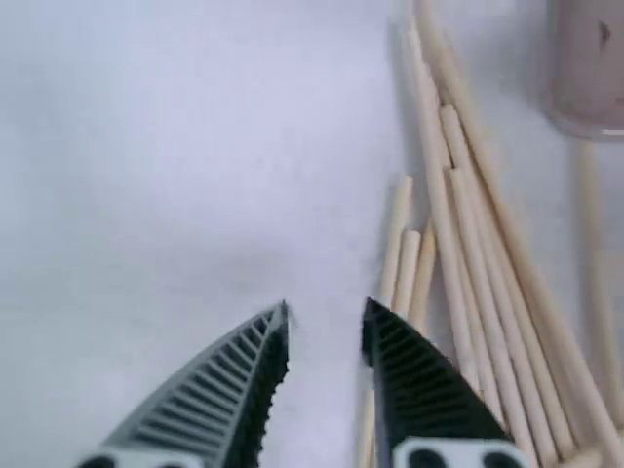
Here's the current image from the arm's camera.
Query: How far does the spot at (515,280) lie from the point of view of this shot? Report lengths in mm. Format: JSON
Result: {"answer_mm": 158}
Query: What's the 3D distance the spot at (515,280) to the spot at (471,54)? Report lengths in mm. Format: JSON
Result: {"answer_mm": 84}
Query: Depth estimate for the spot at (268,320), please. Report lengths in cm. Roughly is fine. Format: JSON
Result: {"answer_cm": 12}
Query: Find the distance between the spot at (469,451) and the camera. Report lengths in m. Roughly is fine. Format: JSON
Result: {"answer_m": 0.08}
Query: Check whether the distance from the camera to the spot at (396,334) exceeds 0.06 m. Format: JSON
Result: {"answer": true}
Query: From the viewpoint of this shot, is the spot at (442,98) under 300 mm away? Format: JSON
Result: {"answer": true}
